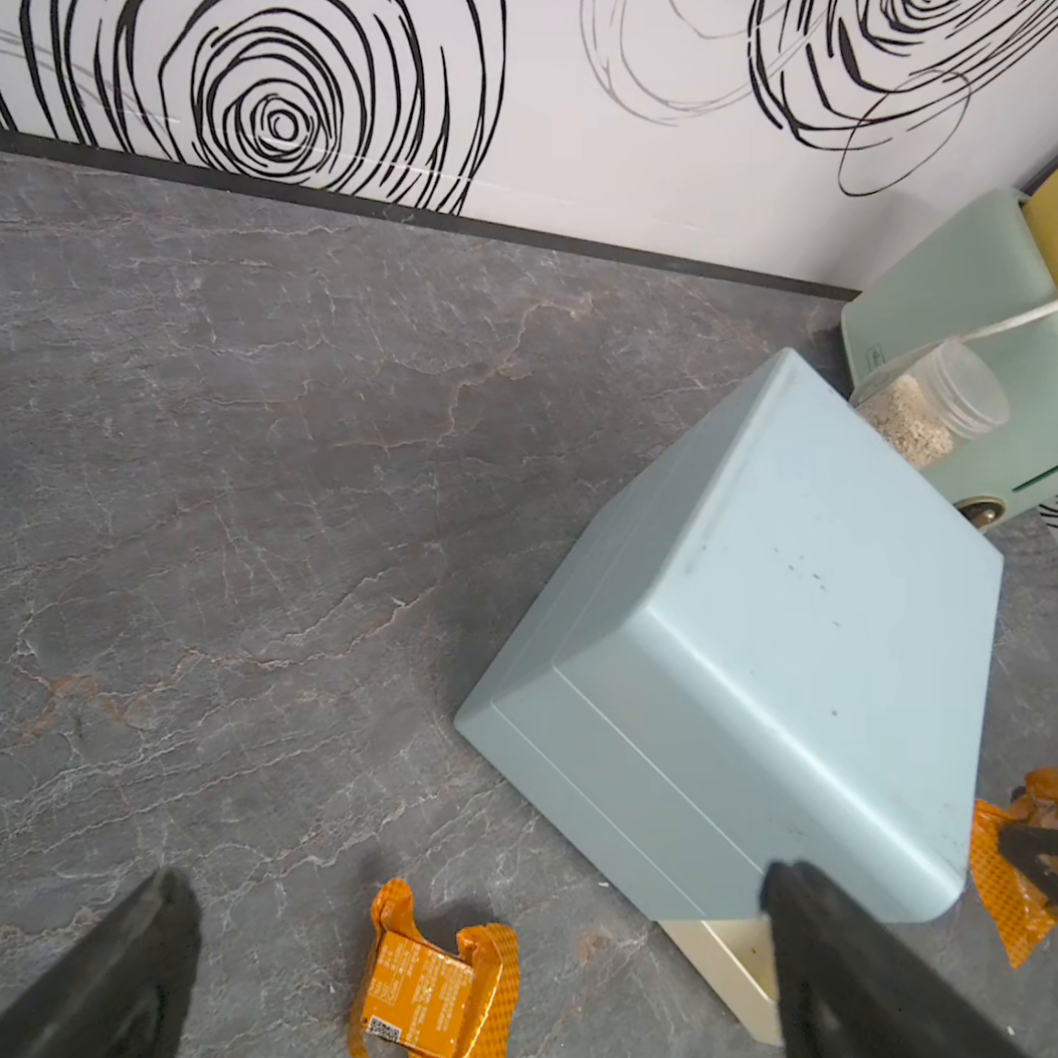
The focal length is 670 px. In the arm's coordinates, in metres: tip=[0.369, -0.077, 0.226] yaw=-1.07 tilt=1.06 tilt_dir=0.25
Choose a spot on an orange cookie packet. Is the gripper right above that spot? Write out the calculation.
Orange cookie packet: at (437, 1001)
Spot straight below the gripper: (258, 921)
Offset right in the image: about 0.070 m
Offset up in the image: about -0.026 m
Image right, in the arm's axes = (cos(yaw), sin(yaw)) = (cos(-1.07), sin(-1.07)) = (0.480, -0.877)
Image up, in the arm's axes = (-sin(yaw), cos(yaw)) = (0.877, 0.480)
Move = offset right * image right + offset up * image up = 0.070 * (0.480, -0.877) + (-0.026) * (0.877, 0.480) = (0.011, -0.074) m
New position = tip + move = (0.369, -0.077) + (0.011, -0.074) = (0.380, -0.151) m
Distance to move = sqrt(0.011^2 + (-0.074)^2) = 0.075 m
Lined up (within 0.02 m)? 0.075 >= 0.02, so no
